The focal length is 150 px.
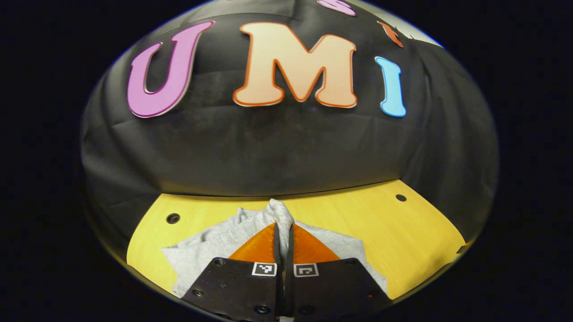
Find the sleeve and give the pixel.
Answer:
(278, 213)

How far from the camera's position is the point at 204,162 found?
1.183 ft

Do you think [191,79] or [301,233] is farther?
[191,79]

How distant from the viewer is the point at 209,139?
33.2 centimetres

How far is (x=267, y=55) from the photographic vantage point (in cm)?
25.0

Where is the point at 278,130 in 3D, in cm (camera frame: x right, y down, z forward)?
(-2.1, -9.9, 37.4)

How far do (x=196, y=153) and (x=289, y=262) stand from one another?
0.380 m

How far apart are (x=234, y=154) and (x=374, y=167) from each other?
514mm

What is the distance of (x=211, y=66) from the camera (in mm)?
229

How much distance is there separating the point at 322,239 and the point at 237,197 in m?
0.323

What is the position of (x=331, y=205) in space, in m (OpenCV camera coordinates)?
(0.154, 0.163, 0.448)

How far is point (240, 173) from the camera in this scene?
413 mm

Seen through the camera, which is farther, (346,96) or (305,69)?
(346,96)

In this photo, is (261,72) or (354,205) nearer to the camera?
(261,72)

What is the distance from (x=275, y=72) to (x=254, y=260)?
384 mm

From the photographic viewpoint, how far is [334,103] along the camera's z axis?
352 mm

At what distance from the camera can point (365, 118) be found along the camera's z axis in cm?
39.1

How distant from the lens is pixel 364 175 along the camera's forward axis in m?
0.506
